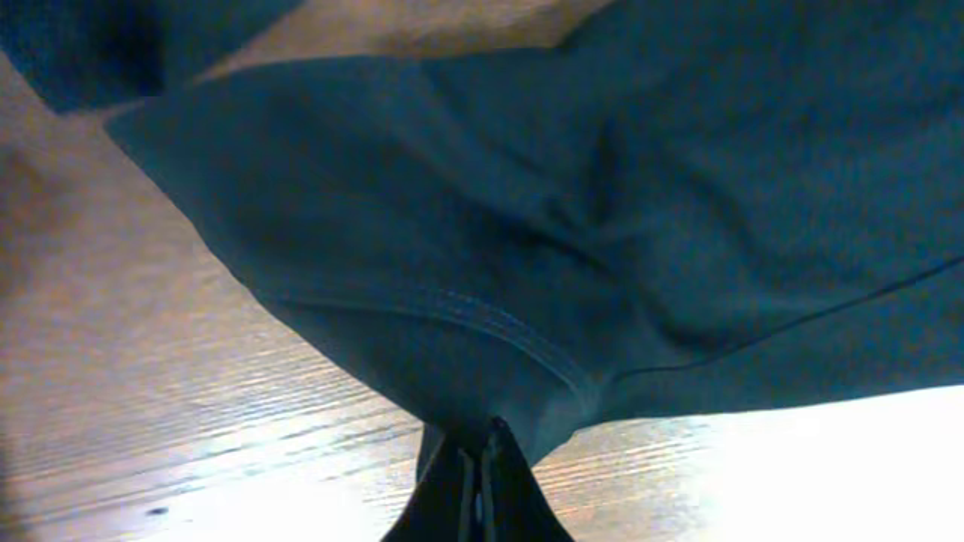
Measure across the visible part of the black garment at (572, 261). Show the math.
Physical size ≈ 13.2 cm
Edges: (533, 49), (602, 422)
Apparent size = √((602 − 533)² + (422 − 49)²) = 379 px
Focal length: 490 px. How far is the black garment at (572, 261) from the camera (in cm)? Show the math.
Depth = focal length × physical size / apparent size = 490 × 13.2 / 379 = 17.1 cm
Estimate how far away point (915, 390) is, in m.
0.18
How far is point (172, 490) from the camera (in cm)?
18.8
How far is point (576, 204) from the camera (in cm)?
16.5
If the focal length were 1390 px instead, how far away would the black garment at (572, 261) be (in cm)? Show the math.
Depth = focal length × physical size / apparent size = 1390 × 13.2 / 379 = 48.4 cm
